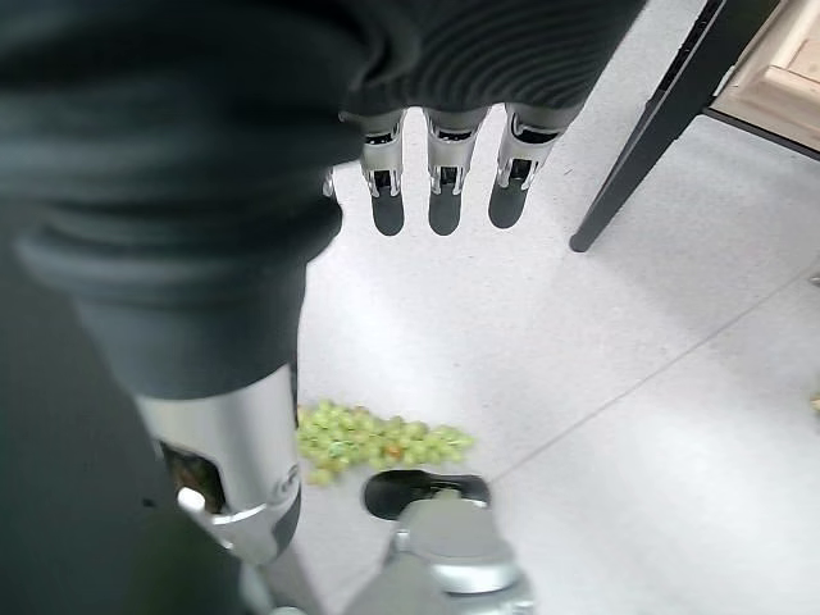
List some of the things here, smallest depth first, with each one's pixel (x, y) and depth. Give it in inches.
1. black metal rack: [723, 28], 10.8 in
2. green grape bunch: [337, 438], 23.8 in

